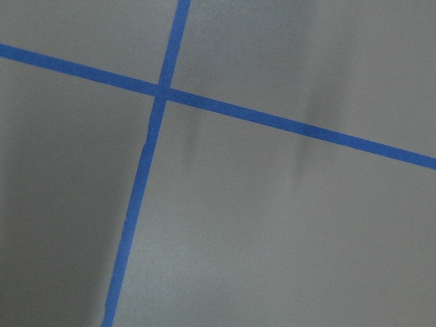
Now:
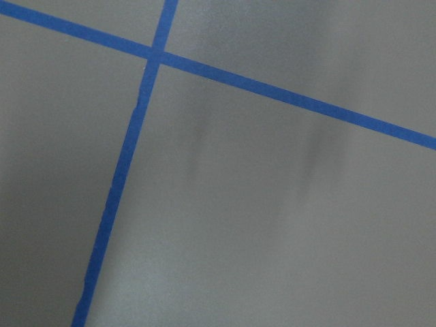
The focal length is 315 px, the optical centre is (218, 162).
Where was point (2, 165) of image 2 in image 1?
[24, 202]
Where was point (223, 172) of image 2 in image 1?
[230, 198]
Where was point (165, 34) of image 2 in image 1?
[170, 71]
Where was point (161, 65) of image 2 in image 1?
[168, 101]
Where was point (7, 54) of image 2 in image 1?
[23, 98]
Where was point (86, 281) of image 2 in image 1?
[107, 303]
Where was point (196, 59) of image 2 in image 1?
[201, 94]
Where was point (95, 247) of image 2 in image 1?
[114, 273]
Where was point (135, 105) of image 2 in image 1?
[145, 141]
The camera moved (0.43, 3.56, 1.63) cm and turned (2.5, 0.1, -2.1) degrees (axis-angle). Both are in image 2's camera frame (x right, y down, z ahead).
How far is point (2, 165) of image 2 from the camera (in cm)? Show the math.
Match in image 1: (24, 202)
Lens distortion: small
Corrected for the turn = (24, 202) rotated by (-2.5, -0.1, 2.1) degrees = (20, 209)
Parallax in y = 209 - 165 = 44 px
Pixels from centre = 209 - 162 = 47 px
Depth = (focal length × move down - pixels from centre × move ahead) / parallax = (315 × 3.56 - 47 × 1.63) / 44 = (1121.4 - 76.61) / 44 = 1044.79 / 44 = 23.7 cm
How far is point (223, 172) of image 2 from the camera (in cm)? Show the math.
Match in image 1: (230, 198)
Lens distortion: small
Corrected for the turn = (230, 198) rotated by (-2.5, -0.1, 2.1) degrees = (228, 212)
Parallax in y = 212 - 172 = 40 px
Pixels from centre = 212 - 162 = 50 px
Depth = (focal length × move down - pixels from centre × move ahead) / parallax = (315 × 3.56 - 50 × 1.63) / 40 = (1121.4 - 81.5) / 40 = 1039.9 / 40 = 26.0 cm
